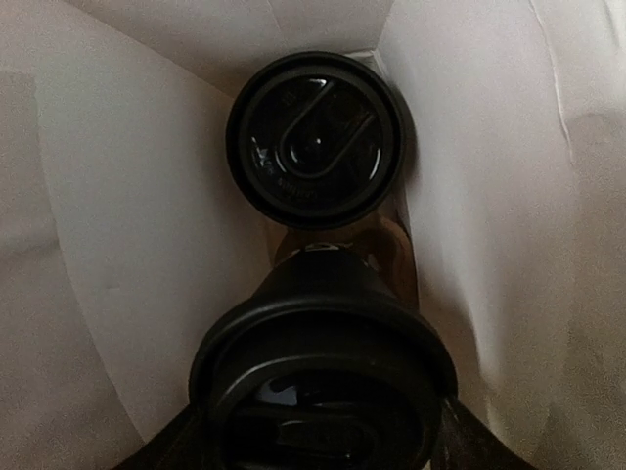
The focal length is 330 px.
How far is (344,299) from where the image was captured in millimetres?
85

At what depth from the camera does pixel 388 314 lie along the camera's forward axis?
0.086 metres

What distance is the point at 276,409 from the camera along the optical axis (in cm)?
7.8

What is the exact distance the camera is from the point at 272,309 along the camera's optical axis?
0.280 ft

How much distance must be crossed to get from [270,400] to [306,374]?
0.042 ft

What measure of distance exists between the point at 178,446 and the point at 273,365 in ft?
0.107

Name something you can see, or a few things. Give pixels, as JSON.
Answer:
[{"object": "bag", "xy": [118, 246]}]

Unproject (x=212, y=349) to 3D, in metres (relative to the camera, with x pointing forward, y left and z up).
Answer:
(0.088, 0.031, -0.030)

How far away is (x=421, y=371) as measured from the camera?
82 mm

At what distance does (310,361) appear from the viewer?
0.248 feet

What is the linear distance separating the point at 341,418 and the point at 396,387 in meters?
0.017

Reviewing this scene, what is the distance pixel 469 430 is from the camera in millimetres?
69

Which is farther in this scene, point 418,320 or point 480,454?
point 418,320

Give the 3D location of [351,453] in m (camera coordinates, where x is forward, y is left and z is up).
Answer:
(0.081, -0.009, -0.060)

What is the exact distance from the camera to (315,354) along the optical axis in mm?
76

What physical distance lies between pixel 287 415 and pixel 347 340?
0.085ft
